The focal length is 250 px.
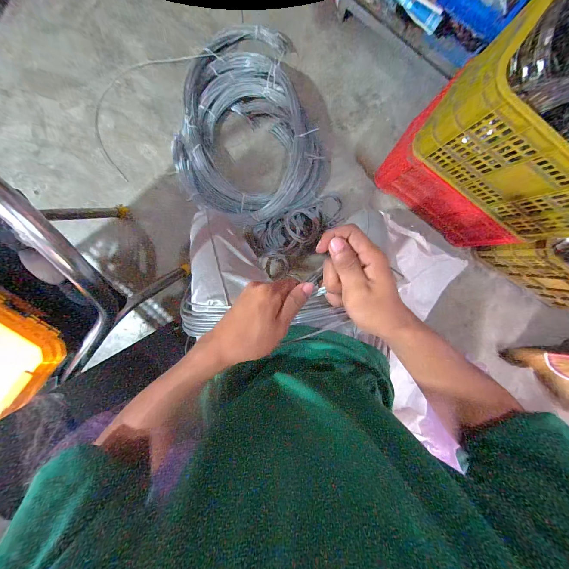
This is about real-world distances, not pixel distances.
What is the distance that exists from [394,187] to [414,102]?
37.1 cm

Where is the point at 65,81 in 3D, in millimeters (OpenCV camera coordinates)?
(-862, -796, 1002)

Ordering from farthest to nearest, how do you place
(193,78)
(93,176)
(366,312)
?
(93,176)
(193,78)
(366,312)

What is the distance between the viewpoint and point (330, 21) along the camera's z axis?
1.011m

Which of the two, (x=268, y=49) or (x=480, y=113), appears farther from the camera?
(x=268, y=49)

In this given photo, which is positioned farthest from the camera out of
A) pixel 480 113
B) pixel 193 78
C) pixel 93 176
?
pixel 93 176

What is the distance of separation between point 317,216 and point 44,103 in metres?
1.181

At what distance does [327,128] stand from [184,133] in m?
0.599

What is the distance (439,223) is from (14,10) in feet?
6.102

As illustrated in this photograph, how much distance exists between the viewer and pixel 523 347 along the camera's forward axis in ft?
3.967

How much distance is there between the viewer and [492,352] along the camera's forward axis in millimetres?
1214

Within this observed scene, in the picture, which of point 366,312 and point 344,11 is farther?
point 344,11

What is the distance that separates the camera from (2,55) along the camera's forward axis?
0.981 m

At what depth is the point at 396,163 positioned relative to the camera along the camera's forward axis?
42.92 inches

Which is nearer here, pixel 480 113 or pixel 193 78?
pixel 480 113

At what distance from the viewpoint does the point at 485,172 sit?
0.699 metres

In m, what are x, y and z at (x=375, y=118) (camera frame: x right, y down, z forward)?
(0.393, -0.718, 1.100)

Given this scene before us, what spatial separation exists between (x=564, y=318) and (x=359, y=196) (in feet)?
3.509

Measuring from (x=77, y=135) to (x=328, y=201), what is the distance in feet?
3.526

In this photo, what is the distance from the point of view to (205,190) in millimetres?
1034

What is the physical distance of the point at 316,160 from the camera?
3.388ft

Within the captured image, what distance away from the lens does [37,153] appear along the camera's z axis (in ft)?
3.444

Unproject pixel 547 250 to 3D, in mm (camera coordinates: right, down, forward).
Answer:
(867, -112, 841)
